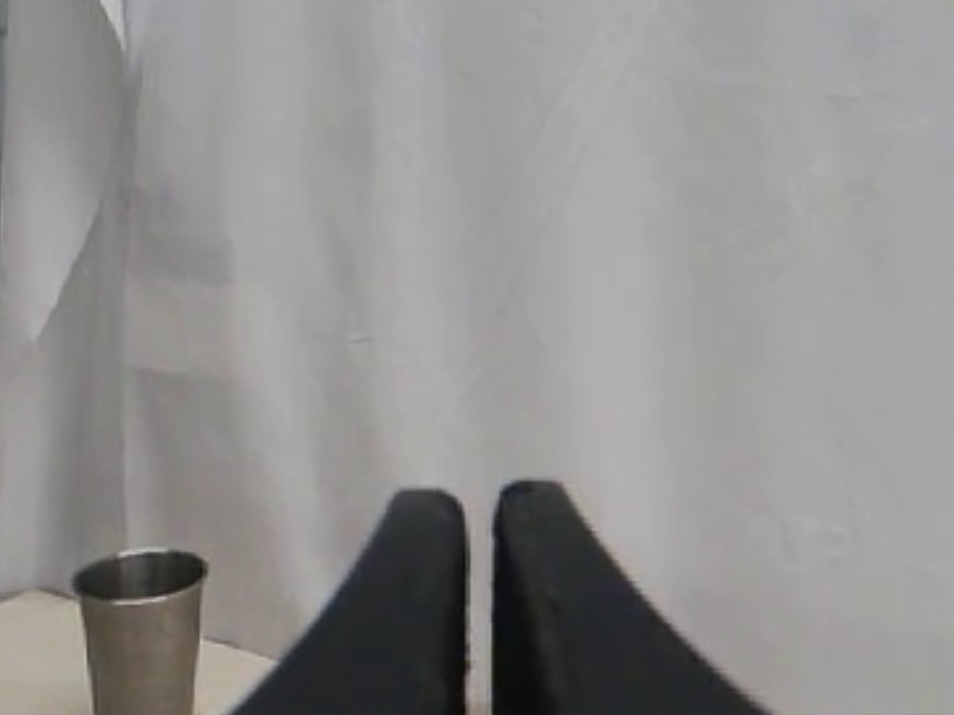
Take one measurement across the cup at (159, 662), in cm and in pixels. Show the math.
Physical size ≈ 7.2 cm
Edges: (88, 662), (198, 662)
Size in the image = 198 - 88 = 110 px
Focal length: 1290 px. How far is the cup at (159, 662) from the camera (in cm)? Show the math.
Depth = focal length · physical size / size in the image = 1290 · 7.2 / 110 = 84.4 cm
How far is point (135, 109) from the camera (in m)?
1.043
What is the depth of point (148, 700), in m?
0.871
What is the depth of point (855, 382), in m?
0.775
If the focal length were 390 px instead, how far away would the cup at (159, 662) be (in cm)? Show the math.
Depth = focal length · physical size / size in the image = 390 · 7.2 / 110 = 25.5 cm
